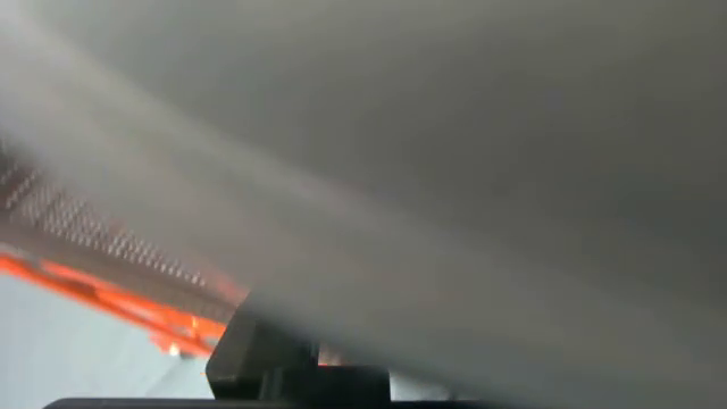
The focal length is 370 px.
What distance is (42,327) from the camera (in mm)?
1099

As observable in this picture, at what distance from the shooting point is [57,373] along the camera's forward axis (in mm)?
1045

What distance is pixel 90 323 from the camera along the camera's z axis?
112.5 centimetres

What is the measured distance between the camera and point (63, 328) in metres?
1.105

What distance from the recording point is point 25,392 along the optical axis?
1.016 m
